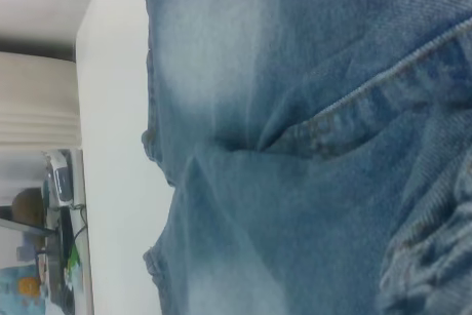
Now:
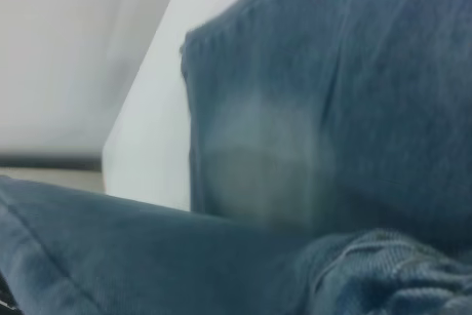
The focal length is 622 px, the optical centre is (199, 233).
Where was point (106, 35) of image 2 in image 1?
out of view
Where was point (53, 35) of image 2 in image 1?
out of view
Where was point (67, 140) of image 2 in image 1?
[37, 22]
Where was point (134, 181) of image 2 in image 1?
[106, 74]
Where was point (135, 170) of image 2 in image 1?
[107, 62]
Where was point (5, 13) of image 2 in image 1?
out of view
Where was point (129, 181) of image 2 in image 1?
[101, 73]
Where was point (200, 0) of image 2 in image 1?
out of view
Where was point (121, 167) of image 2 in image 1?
[94, 58]
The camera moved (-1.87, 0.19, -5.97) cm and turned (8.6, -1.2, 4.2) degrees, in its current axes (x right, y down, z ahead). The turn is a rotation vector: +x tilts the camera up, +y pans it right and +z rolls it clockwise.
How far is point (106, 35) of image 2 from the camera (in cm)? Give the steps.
In image 1: out of view, so can't triangulate
Depth ~ 78.3 cm
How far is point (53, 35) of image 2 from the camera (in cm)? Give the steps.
In image 1: out of view, so can't triangulate
Depth ~ 76.8 cm
